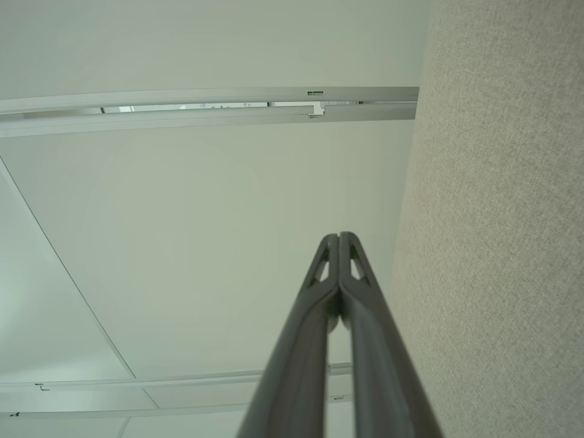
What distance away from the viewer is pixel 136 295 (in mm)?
783

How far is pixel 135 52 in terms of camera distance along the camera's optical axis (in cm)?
56.6

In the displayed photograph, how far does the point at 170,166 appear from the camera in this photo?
63.6 centimetres

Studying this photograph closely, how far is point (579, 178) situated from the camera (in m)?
0.13

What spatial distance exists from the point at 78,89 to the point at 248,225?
1.325 feet

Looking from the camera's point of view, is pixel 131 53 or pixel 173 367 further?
pixel 173 367

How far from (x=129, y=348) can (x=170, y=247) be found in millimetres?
368

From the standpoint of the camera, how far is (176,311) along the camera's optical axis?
2.647 feet

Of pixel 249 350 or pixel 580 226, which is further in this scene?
pixel 249 350

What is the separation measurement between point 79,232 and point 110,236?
0.209 feet

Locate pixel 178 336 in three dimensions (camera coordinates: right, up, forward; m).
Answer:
(-0.304, -0.317, 0.846)

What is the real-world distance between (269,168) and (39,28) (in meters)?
0.48

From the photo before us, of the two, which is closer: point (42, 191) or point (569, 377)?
point (569, 377)

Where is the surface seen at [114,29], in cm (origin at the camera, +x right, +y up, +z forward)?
(-31.9, 34.2, 56.0)

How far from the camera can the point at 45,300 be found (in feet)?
2.60

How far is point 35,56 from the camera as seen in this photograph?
0.57m

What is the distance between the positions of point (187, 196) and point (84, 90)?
0.26 meters

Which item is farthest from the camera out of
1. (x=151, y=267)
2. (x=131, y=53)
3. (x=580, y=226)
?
(x=151, y=267)

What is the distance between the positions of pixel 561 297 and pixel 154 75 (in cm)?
66.2

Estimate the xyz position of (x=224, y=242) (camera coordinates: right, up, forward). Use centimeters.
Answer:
(-15.3, -5.4, 71.3)

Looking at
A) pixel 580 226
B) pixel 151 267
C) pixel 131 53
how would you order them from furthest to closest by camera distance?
1. pixel 151 267
2. pixel 131 53
3. pixel 580 226

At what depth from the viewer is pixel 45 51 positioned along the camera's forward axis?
22.29 inches

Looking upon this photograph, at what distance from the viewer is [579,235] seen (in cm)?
12.5
